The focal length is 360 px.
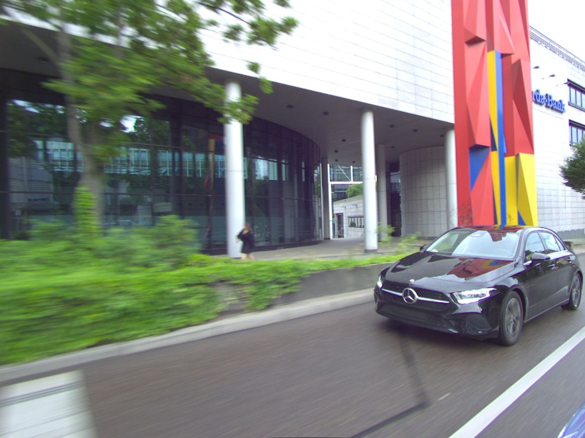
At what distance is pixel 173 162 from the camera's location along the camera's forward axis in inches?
636

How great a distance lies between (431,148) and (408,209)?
17.3ft

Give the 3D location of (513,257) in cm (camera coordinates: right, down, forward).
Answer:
(297, 49, 472)

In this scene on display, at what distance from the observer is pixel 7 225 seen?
13.0 meters

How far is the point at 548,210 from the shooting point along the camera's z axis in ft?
93.9

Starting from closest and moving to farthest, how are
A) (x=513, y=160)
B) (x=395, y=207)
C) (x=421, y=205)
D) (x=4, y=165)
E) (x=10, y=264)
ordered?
(x=10, y=264), (x=4, y=165), (x=513, y=160), (x=421, y=205), (x=395, y=207)

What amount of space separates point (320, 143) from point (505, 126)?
44.2 ft

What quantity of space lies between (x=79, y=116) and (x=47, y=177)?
8009 mm

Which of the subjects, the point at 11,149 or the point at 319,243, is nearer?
the point at 11,149

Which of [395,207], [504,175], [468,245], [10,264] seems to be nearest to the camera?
[10,264]

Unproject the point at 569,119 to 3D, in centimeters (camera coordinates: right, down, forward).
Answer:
(2519, -871, 3154)

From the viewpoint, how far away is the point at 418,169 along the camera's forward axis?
29579 millimetres

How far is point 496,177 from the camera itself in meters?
14.5

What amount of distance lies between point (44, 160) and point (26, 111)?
1.70 meters

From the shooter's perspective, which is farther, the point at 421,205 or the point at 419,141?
the point at 421,205

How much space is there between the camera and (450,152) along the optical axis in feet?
73.6

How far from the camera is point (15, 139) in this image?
43.3 feet

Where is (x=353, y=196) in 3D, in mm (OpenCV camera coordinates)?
(8103, -2771, 47045)

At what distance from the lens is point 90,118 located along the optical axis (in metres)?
6.61

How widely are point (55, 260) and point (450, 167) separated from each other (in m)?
21.6

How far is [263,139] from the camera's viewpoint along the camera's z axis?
20.0 metres

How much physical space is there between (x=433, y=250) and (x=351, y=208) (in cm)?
4296

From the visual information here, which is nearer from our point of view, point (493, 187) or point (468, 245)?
point (468, 245)
